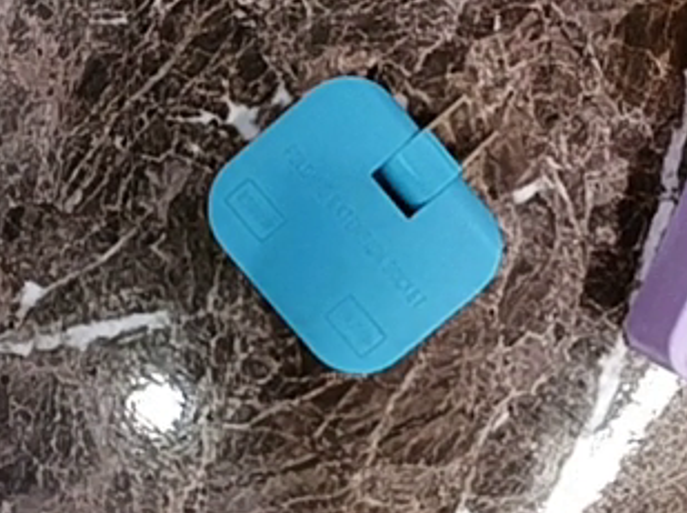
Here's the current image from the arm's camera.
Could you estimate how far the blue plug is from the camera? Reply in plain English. The blue plug lies at roughly 7.3 in from the camera.
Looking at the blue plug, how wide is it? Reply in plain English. The blue plug has a width of 2.3 in.
